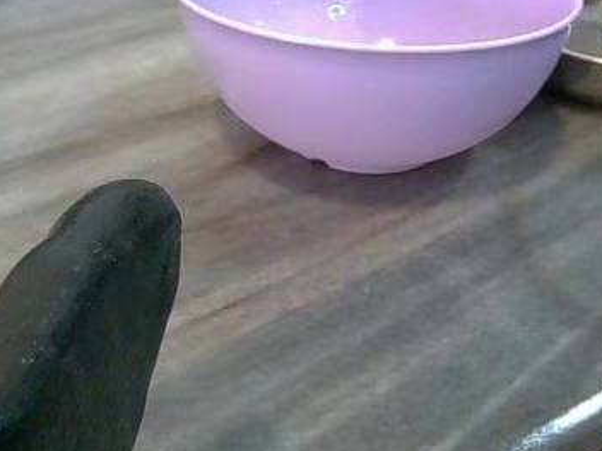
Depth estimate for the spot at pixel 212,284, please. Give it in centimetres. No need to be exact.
20
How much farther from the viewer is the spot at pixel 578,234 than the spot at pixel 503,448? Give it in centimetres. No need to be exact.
6
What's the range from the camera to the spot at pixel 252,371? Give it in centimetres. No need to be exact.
18
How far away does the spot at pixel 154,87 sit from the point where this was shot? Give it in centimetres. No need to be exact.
31
